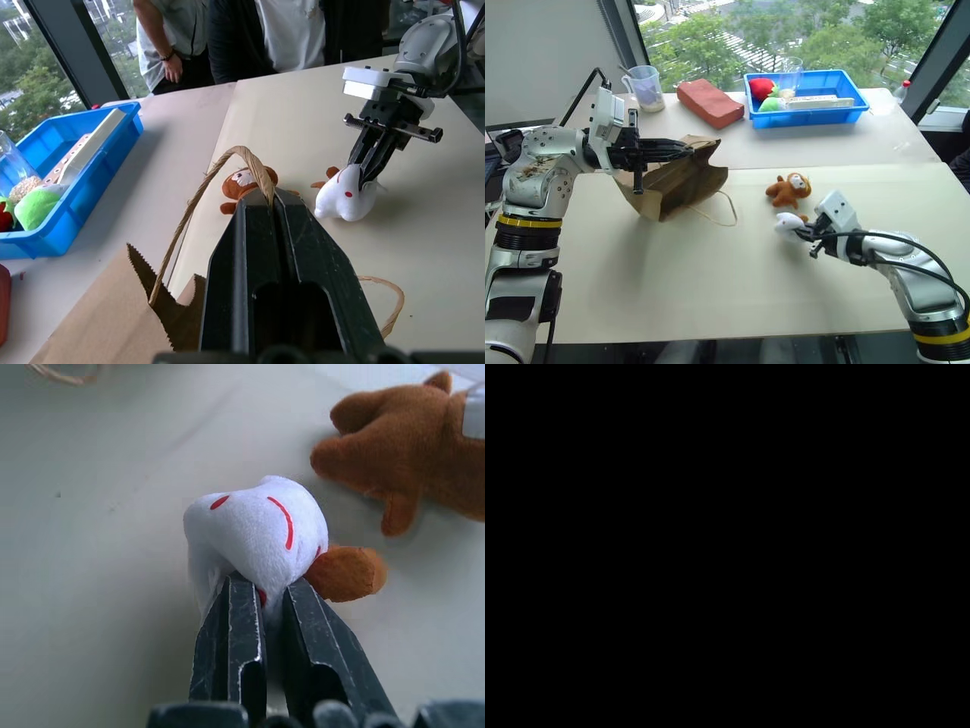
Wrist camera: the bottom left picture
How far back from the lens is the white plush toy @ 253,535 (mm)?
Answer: 79 mm from the camera.
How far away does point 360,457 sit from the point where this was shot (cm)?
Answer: Roughly 15.8 cm.
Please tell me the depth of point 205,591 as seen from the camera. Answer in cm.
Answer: Looks like 10.4 cm.
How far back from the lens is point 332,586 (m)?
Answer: Somewhere near 0.093 m.
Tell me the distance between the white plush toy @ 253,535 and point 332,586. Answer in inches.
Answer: That's roughly 1.3 in.
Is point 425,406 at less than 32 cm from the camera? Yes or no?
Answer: yes
